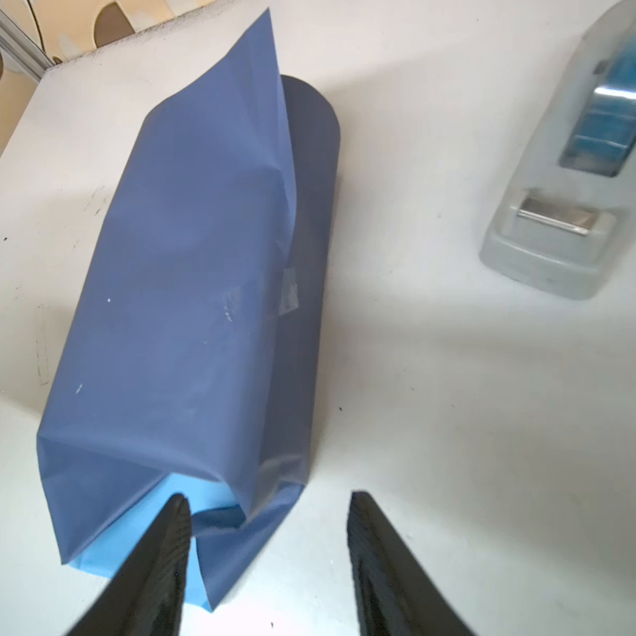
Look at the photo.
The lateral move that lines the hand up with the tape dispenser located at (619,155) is 5.7 inches right.
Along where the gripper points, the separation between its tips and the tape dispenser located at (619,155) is 3.7 inches.
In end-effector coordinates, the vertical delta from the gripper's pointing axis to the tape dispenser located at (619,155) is 3.0 inches up.
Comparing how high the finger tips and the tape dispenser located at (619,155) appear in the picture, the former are lower.
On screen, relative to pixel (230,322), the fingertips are lower.
